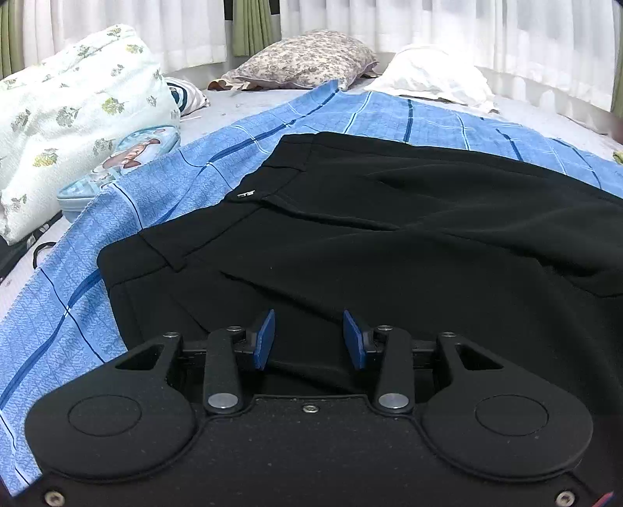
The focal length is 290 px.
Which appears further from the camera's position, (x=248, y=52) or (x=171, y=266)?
(x=248, y=52)

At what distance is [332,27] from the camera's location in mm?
1244

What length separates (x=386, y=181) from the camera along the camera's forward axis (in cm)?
27.2

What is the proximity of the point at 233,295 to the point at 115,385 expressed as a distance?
0.370ft

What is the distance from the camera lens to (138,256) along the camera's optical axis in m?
0.187

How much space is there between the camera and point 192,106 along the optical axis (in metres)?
0.760

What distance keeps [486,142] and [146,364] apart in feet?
1.756

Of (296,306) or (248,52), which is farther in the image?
(248,52)

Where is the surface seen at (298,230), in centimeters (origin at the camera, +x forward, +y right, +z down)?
(22.0, -0.9, -1.1)

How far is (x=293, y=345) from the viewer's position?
0.142 metres

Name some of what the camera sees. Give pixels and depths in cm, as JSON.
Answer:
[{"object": "blue pencil case", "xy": [117, 168], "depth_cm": 25.8}, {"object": "blue checked blanket", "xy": [156, 187], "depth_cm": 26.2}]

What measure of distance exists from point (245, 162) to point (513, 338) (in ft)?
1.079

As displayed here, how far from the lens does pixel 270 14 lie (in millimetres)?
1241

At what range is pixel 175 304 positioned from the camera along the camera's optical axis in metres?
0.161

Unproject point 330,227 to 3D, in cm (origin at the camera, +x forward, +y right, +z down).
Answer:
(22.2, 1.5, -1.3)

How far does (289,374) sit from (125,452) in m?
0.098

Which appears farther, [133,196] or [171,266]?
[133,196]

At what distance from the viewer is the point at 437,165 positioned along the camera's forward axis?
0.945 ft
